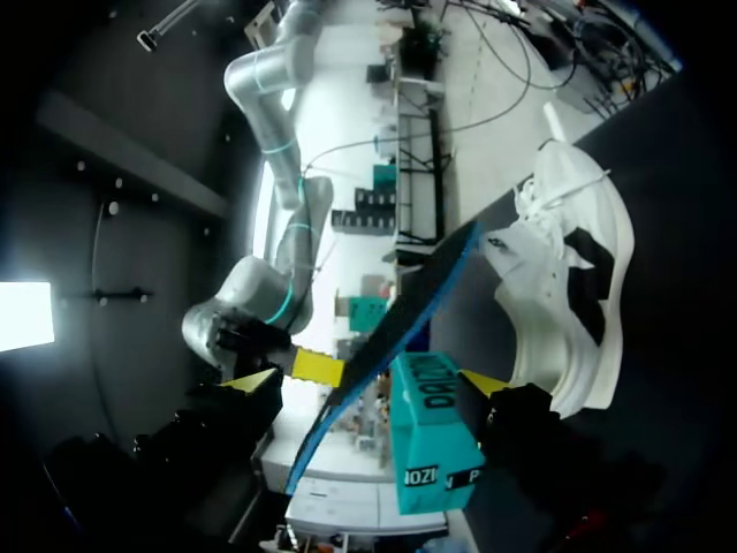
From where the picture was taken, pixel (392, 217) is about 279.4 centimeters away.
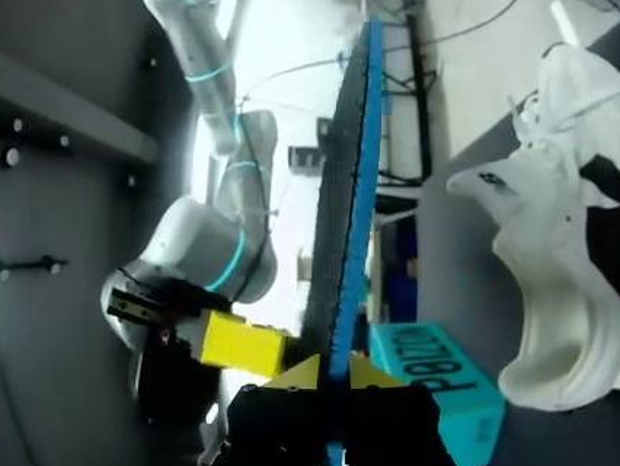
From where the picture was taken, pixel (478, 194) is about 15.2 centimeters away.
